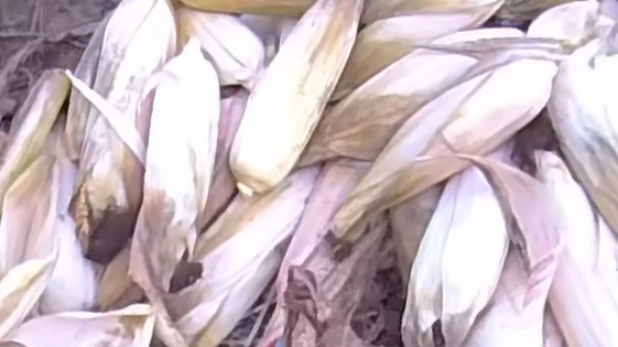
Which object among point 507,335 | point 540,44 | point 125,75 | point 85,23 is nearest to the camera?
point 507,335

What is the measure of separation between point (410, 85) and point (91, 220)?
0.301 m

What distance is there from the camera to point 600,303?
2.086 ft

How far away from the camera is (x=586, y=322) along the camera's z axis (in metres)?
0.636

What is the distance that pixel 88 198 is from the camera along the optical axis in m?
0.723

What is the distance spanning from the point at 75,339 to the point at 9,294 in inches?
2.58

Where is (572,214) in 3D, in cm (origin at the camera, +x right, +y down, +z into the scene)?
(20.6, 3.2, 65.4)

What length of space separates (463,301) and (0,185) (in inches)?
16.31

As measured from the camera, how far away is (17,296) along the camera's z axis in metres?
0.648

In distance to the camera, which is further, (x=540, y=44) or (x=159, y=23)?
(x=159, y=23)

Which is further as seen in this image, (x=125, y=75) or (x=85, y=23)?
(x=85, y=23)

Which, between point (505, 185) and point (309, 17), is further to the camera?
point (309, 17)

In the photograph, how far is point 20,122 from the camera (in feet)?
2.538

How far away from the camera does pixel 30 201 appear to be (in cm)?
74.3

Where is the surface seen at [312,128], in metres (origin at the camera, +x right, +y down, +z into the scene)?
(0.003, -0.040, 0.737)

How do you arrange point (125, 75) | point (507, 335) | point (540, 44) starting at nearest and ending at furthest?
point (507, 335)
point (540, 44)
point (125, 75)

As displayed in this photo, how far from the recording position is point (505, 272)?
26.39 inches

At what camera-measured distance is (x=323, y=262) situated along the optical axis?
2.319ft

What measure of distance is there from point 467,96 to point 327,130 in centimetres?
13.7

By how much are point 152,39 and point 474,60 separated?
296mm

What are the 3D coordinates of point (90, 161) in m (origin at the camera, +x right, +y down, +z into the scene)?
(-0.197, -0.011, 0.741)

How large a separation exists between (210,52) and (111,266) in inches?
8.79

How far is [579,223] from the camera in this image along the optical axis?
65.1cm
